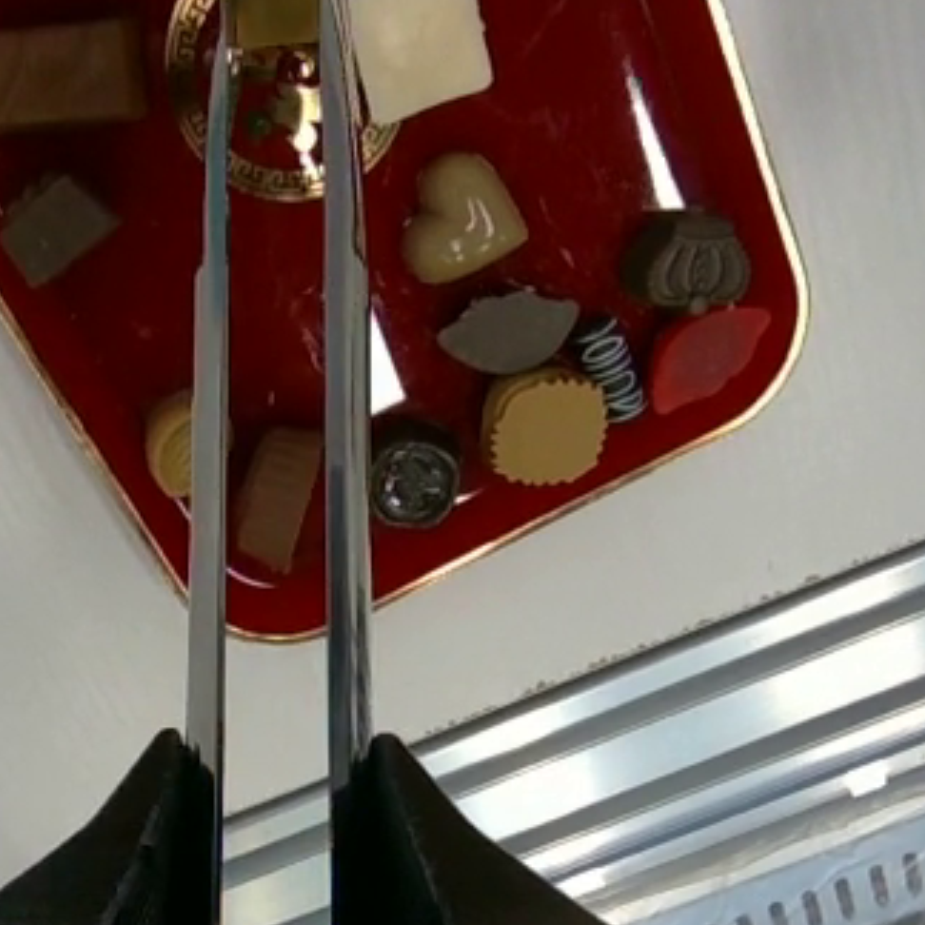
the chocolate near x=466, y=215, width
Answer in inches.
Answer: 1.0 inches
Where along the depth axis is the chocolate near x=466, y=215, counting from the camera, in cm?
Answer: 25.5 centimetres
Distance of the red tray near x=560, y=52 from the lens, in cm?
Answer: 25.1 centimetres
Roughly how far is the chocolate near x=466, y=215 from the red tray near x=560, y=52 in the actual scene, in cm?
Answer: 4.1 centimetres
